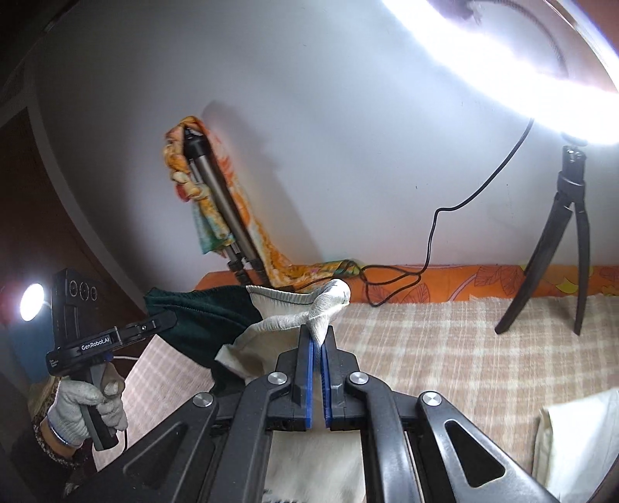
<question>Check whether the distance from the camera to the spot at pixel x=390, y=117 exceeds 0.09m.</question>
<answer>Yes.</answer>
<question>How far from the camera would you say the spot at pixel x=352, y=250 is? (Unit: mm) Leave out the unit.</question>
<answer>375</answer>
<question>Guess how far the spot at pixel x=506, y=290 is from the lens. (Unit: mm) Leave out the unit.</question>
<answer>236</answer>
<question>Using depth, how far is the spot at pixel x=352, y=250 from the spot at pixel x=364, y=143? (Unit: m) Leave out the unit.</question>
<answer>0.172</answer>
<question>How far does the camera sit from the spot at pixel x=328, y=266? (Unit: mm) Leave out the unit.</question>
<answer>399</answer>
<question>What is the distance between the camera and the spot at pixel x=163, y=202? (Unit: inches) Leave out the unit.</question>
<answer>20.6</answer>
